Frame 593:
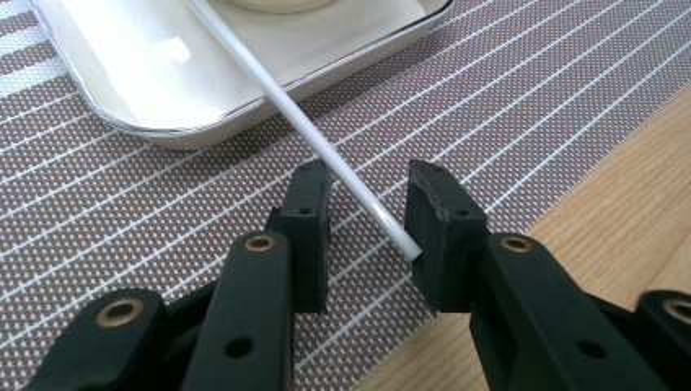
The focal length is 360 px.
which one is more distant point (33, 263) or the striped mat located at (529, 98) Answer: The striped mat located at (529, 98).
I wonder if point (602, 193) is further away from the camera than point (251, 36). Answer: No.
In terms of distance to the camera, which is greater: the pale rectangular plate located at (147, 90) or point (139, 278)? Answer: The pale rectangular plate located at (147, 90).
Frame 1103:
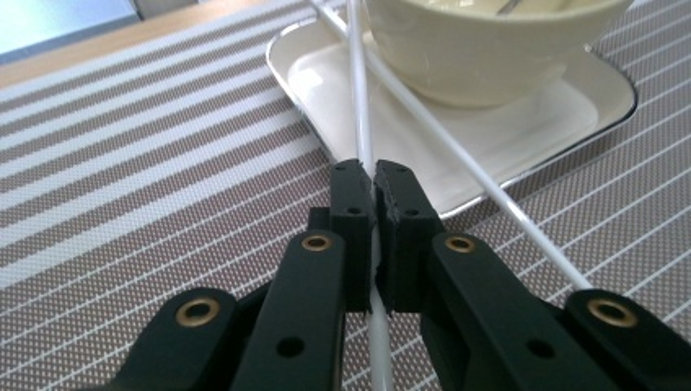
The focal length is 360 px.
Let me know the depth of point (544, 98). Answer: 18.6 centimeters.
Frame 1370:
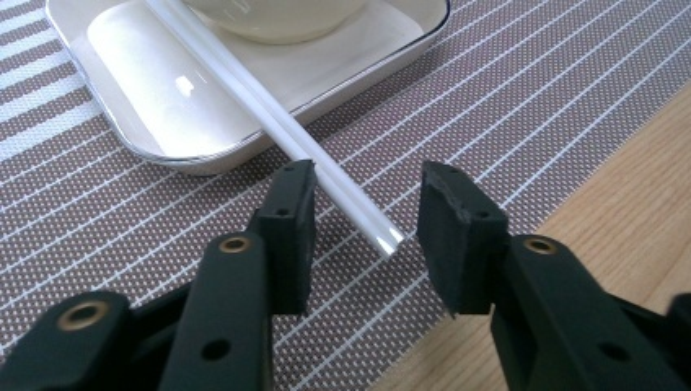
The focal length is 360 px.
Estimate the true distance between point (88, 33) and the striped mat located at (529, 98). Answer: 21.2 centimeters.
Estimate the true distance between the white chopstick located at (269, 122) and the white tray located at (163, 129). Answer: 6.6 centimeters.
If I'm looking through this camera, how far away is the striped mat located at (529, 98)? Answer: 15.2 centimeters.
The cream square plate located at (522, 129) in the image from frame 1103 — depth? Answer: 17.7 centimeters.
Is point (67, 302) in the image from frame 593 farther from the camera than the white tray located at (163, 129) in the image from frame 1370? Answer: No.
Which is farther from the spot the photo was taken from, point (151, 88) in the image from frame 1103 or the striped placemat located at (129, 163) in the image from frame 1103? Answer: Point (151, 88) in the image from frame 1103.
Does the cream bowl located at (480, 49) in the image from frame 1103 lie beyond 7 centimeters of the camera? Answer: Yes.
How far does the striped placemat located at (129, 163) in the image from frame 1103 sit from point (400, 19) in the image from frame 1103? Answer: 15.1 centimeters.
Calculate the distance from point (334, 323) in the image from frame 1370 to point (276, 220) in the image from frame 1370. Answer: 4.9 centimeters.
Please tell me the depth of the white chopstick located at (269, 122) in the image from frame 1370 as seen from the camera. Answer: 10.4 centimeters.
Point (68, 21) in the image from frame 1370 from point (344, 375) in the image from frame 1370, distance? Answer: 20.1 centimeters.
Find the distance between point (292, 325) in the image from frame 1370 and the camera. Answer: 10.6 centimeters.
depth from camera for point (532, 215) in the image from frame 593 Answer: 12.0 centimeters.
